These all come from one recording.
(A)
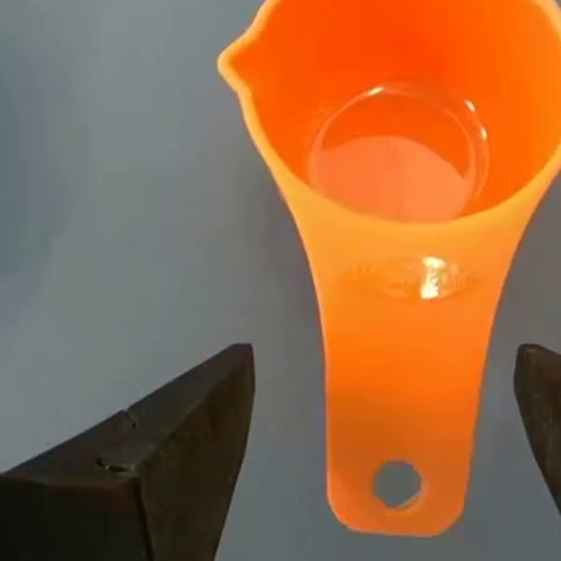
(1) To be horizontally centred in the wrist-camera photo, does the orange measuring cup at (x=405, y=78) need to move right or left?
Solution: left
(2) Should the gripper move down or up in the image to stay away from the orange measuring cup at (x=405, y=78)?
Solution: down
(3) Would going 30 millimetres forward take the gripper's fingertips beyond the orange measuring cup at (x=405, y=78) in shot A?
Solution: no
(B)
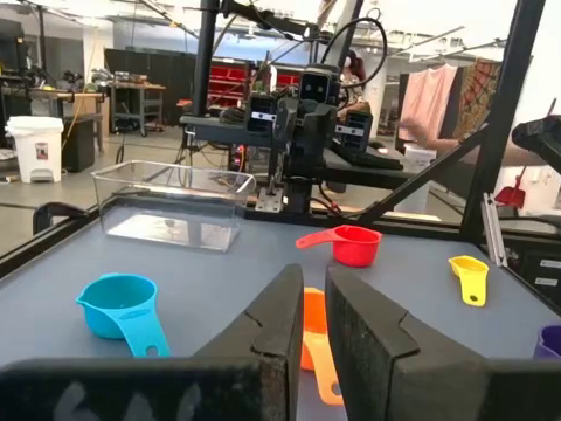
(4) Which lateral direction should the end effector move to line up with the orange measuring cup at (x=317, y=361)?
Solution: right
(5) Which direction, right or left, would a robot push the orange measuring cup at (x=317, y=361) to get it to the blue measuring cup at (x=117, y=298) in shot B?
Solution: left
